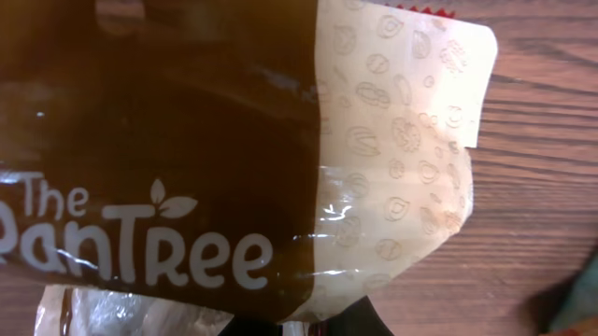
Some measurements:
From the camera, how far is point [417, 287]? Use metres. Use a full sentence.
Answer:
Point [417, 287] lies at roughly 0.155 m from the camera.
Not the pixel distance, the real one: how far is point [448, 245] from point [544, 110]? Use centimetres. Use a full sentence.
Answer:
The distance separating point [448, 245] and point [544, 110] is roughly 7.3 cm.
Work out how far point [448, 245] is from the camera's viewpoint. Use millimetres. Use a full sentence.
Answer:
The z-distance from the camera to point [448, 245] is 148 mm.
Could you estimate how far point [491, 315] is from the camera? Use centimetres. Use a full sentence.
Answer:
Point [491, 315] appears at a camera distance of 16.8 cm.
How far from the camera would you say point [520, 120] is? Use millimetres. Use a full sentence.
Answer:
Point [520, 120] lies at roughly 130 mm from the camera.
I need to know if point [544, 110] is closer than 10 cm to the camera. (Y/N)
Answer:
N
